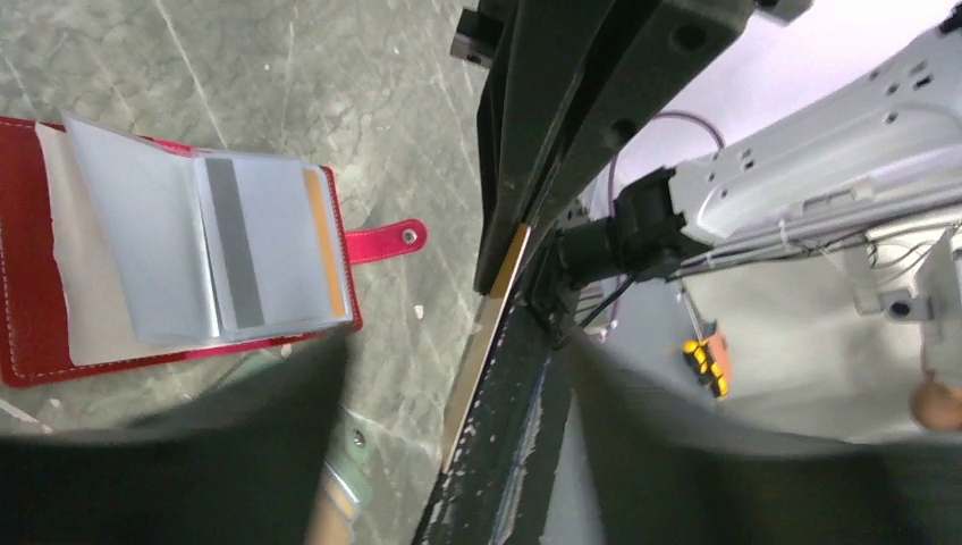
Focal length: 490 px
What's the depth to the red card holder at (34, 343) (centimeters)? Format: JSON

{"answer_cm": 17.8}

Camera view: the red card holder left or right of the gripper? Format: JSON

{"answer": "left"}

